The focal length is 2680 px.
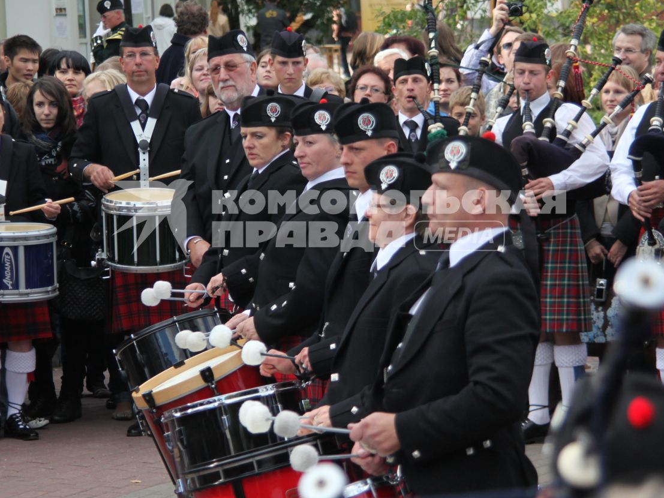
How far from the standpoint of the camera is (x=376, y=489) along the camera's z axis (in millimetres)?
7707

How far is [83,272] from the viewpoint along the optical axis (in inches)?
595

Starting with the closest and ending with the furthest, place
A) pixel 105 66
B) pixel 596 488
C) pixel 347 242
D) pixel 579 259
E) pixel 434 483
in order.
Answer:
pixel 596 488 < pixel 434 483 < pixel 347 242 < pixel 579 259 < pixel 105 66

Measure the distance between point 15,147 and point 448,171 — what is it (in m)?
7.34

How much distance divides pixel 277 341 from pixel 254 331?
14cm

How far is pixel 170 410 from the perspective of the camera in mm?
9390

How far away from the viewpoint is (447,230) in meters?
7.80

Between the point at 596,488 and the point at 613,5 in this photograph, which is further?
the point at 613,5

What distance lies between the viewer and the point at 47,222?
14.8 meters

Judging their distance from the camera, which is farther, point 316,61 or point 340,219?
point 316,61

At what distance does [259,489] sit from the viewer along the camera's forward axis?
8.68 meters

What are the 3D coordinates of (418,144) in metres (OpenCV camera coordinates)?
(0.47, -0.56, 14.52)

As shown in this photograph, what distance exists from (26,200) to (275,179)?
288cm

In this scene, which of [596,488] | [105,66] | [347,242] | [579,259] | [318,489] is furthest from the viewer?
[105,66]

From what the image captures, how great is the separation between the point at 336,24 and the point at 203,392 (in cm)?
4064

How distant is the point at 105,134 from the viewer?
50.5ft

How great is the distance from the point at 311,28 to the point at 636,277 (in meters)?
45.8

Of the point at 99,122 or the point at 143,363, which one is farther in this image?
the point at 99,122

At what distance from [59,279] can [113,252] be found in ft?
2.62

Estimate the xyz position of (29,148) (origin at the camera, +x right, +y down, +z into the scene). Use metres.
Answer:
(-1.67, -0.56, 14.80)

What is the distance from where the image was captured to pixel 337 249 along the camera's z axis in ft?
35.0

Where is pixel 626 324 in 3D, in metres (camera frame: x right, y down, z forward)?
(0.38, 0.10, 3.42)

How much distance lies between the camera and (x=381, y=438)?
729cm
